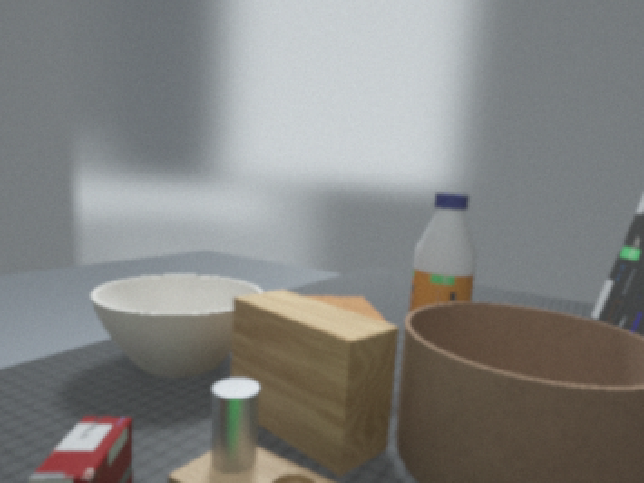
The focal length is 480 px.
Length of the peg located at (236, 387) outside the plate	44 mm
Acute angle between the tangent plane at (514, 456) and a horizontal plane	89 deg
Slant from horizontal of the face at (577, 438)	89 deg
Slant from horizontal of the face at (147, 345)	61 deg
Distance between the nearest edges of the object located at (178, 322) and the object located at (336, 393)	31 mm
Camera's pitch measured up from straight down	83 deg
